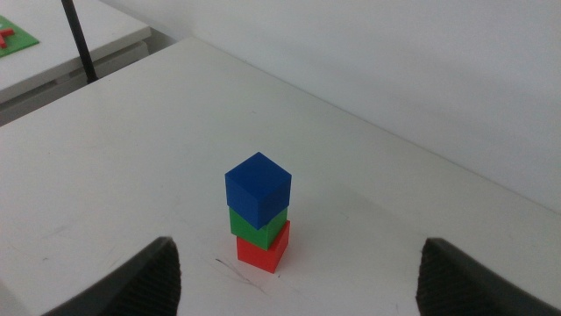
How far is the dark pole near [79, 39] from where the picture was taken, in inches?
30 in
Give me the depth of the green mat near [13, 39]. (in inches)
32 in
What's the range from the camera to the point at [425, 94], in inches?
24 in
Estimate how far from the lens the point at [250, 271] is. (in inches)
19 in
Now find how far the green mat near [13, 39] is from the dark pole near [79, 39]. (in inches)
7 in
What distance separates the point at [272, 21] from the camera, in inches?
29 in
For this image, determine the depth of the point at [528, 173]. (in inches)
23 in
